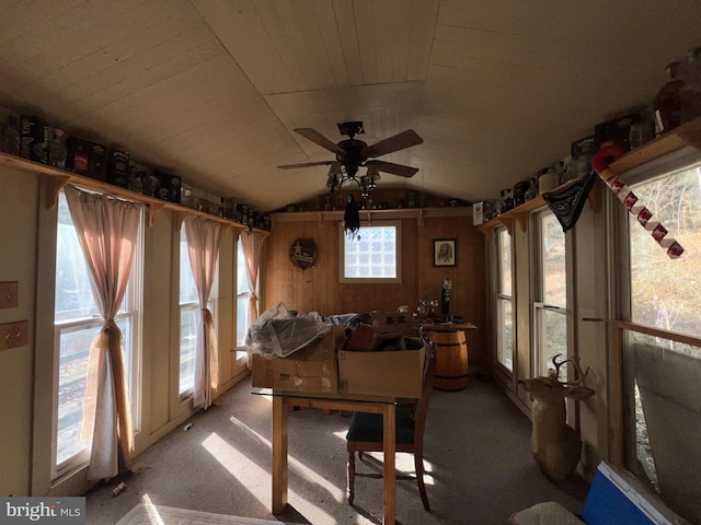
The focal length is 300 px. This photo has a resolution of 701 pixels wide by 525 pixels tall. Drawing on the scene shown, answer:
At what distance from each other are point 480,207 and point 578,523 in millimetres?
3344

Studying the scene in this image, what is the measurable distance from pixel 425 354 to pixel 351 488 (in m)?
0.98

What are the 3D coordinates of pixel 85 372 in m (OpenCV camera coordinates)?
(-1.83, 0.76, 2.06)

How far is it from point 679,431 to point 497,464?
1.17 metres

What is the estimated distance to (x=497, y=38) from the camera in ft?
4.50

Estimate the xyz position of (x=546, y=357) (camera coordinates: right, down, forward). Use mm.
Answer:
(1842, 892, 2807)

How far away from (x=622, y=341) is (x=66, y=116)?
3.58 meters

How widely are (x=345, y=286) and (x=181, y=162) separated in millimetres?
2762

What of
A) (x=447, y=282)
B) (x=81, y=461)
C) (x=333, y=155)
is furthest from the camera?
(x=447, y=282)

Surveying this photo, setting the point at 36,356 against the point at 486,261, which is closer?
the point at 36,356

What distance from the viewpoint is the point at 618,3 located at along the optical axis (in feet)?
3.60

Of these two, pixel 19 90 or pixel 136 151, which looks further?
pixel 136 151

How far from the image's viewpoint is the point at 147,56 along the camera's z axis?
58.0 inches

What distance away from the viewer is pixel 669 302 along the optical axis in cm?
150

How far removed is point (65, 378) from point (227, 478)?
1.25 m

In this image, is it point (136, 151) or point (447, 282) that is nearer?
point (136, 151)

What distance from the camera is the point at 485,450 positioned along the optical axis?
2.42 m

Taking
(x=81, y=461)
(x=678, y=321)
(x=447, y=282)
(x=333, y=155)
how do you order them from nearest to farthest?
(x=678, y=321) < (x=81, y=461) < (x=333, y=155) < (x=447, y=282)

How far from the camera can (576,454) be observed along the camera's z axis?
2.01m

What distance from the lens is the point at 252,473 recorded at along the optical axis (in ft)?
6.99

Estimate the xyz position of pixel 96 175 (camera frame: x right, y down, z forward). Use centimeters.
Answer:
(-169, -58, 199)

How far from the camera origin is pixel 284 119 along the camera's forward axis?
2336 mm

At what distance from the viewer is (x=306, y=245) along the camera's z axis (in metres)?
4.72
